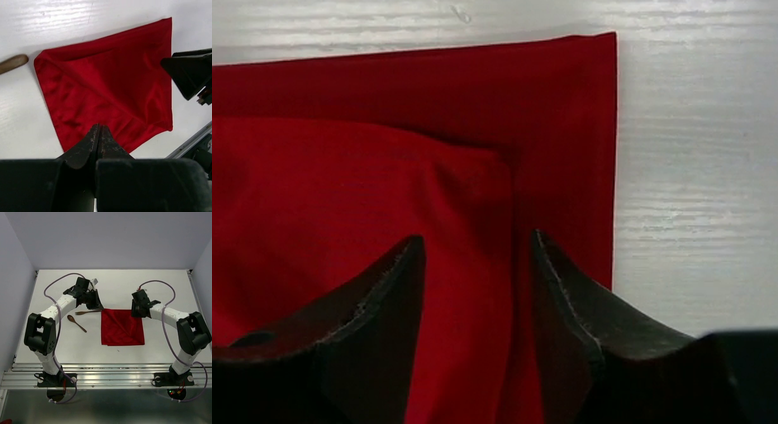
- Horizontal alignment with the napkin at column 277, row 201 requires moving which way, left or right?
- left
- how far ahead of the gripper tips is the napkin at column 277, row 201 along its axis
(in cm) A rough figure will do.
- around 3 centimetres
